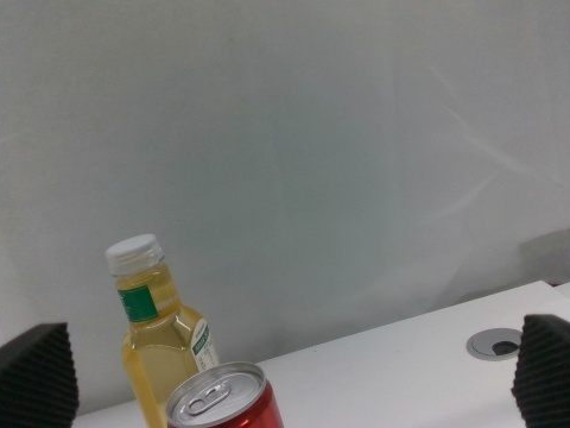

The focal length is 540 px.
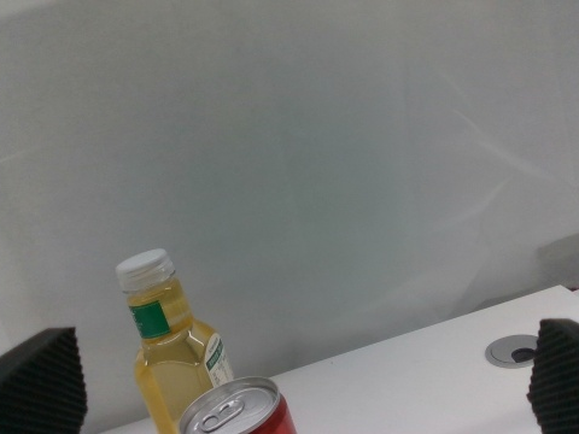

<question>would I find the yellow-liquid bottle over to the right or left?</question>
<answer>left</answer>
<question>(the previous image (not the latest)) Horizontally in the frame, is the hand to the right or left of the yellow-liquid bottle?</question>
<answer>right</answer>
